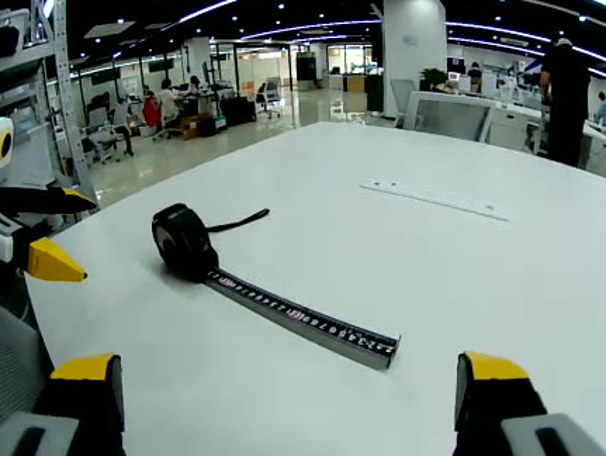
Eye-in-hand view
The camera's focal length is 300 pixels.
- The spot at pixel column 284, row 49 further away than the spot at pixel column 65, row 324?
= Yep
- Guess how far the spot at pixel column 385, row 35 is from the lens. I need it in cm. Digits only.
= 452
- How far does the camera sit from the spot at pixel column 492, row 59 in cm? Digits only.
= 480
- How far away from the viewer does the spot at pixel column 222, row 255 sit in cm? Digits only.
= 40
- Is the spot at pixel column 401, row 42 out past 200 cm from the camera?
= Yep
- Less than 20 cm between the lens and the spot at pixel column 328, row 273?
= Nope
